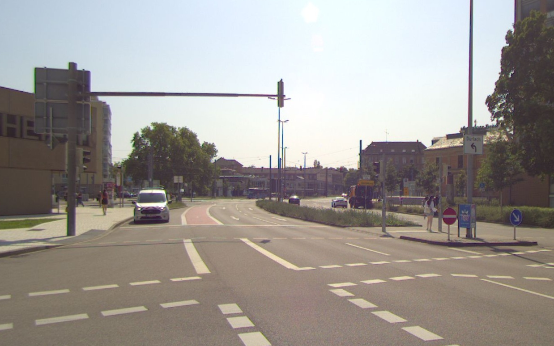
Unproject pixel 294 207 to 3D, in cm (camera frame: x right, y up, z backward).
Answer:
(140, -255, -3382)

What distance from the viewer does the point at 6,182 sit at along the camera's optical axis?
28.7 metres

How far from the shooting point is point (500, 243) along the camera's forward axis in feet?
46.4

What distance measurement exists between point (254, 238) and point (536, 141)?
25.6m

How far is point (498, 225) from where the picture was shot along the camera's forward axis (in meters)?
23.9

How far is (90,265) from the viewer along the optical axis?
351 inches

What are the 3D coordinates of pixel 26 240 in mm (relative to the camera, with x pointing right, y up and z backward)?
(-7219, -1906, -13494)

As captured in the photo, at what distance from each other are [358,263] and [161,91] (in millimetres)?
11864

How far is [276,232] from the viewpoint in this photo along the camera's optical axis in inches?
659

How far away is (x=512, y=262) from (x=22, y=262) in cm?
1078

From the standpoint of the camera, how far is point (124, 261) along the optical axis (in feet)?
30.7

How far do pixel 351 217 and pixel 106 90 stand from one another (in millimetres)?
13272

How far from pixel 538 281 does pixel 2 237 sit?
14.9m

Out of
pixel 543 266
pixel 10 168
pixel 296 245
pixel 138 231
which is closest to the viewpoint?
pixel 543 266

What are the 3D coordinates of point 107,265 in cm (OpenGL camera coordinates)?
(-339, -180, -920)

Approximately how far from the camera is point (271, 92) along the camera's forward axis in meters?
19.1

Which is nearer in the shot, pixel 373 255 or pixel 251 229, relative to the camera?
pixel 373 255

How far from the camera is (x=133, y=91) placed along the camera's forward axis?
17803 millimetres

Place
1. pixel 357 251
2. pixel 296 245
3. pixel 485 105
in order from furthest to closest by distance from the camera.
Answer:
pixel 485 105 → pixel 296 245 → pixel 357 251

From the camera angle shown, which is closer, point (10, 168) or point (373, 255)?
point (373, 255)

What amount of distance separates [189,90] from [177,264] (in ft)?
34.2

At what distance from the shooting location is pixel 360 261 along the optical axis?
31.6 feet

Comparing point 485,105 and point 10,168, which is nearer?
point 10,168
